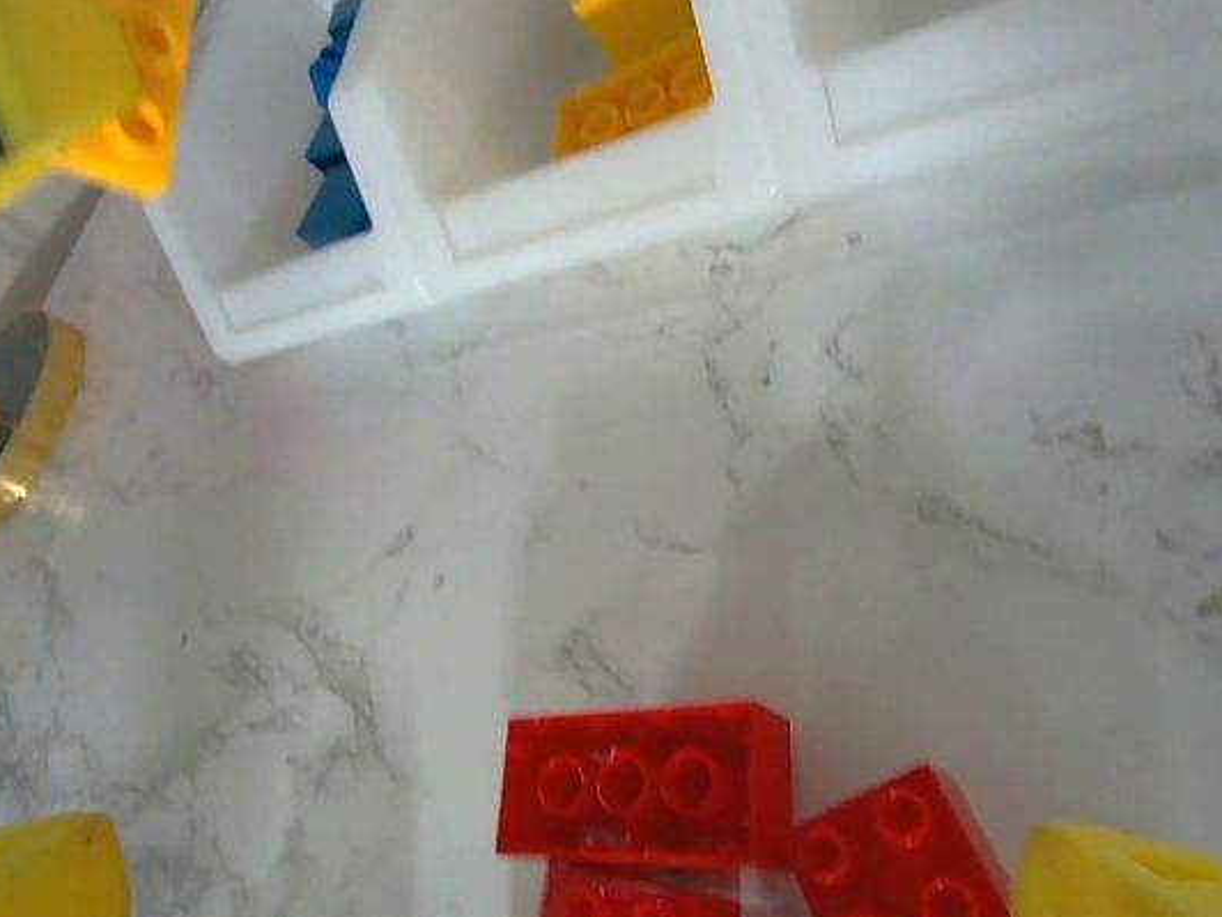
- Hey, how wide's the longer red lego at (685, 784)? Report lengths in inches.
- About 1.2 inches.
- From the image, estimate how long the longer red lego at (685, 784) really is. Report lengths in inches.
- About 2.6 inches.
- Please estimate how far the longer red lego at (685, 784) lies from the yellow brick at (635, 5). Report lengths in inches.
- About 9.7 inches.
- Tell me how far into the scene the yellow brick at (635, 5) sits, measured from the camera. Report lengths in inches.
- About 11.5 inches.
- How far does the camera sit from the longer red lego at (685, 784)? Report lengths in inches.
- About 7.4 inches.
